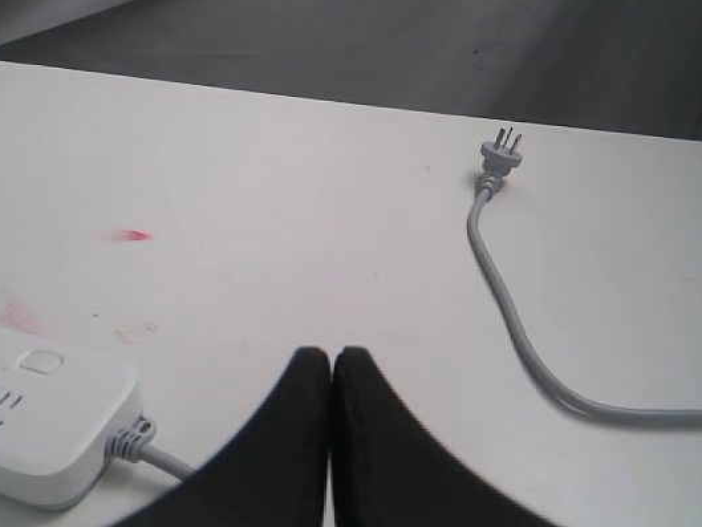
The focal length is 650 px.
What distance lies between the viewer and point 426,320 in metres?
0.412

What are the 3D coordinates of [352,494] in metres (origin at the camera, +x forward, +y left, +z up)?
(0.079, 0.000, -0.027)

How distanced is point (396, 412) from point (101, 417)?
0.234 meters

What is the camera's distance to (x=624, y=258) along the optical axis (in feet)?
1.600

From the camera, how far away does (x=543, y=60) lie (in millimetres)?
1159

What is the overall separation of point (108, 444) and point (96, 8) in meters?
1.081

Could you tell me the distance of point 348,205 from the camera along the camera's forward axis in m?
0.517

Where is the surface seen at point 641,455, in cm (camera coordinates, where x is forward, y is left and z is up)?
(34.3, -14.6, -9.7)

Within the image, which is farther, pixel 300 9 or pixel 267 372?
pixel 300 9

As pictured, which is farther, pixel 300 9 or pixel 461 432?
pixel 300 9

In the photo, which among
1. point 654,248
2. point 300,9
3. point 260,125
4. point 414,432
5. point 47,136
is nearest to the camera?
point 414,432

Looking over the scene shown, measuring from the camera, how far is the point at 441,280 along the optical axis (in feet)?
1.468

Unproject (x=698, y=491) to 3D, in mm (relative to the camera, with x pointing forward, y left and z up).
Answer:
(329, -167, -110)

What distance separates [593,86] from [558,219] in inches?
29.62

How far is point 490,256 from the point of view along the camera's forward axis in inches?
18.70

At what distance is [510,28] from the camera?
3.725 ft

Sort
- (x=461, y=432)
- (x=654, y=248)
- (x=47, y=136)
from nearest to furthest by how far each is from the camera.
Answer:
1. (x=461, y=432)
2. (x=654, y=248)
3. (x=47, y=136)

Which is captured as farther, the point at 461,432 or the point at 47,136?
the point at 47,136

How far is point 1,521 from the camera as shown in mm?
280

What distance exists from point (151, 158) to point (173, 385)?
0.267 m

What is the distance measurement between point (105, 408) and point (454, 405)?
178mm

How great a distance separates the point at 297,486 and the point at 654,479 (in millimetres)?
313

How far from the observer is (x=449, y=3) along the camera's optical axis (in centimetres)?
112.1
